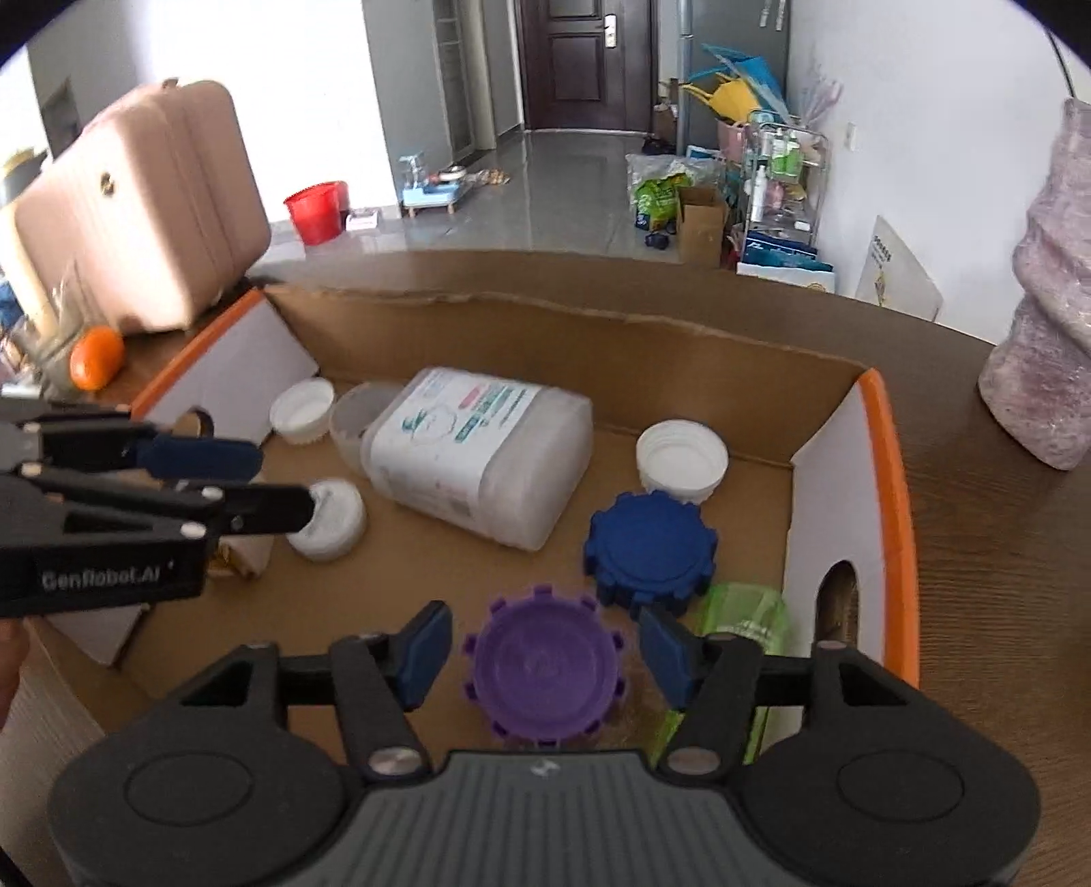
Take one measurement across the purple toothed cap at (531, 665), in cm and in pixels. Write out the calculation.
Real span ≈ 4.2 cm
Edges: (470, 667), (622, 664)
Span in the image = √((622 - 470)² + (667 - 664)²) = 152 px
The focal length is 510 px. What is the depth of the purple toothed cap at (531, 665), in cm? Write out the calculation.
Distance = focal length · real span / span in the image = 510 · 4.2 / 152 = 14.1 cm
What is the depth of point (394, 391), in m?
0.243
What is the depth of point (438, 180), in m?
2.363
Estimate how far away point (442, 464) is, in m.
0.187
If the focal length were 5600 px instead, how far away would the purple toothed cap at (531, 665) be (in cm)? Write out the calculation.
Distance = focal length · real span / span in the image = 5600 · 4.2 / 152 = 154.7 cm
